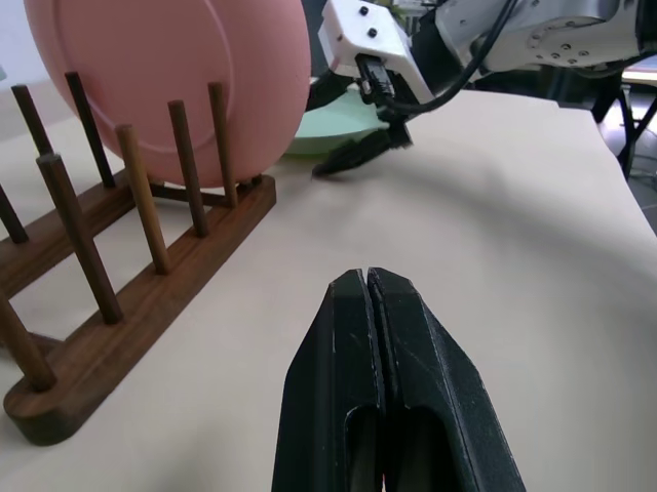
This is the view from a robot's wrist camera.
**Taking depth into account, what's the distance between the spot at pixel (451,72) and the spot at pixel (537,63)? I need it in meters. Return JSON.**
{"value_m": 0.057}

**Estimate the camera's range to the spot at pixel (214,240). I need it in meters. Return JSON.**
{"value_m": 0.239}

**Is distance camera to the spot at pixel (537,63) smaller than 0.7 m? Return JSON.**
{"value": true}

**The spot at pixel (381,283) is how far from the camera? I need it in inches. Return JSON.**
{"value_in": 3.3}

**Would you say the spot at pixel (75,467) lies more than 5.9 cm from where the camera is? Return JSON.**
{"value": true}

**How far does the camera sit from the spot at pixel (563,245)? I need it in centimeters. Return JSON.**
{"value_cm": 26.8}

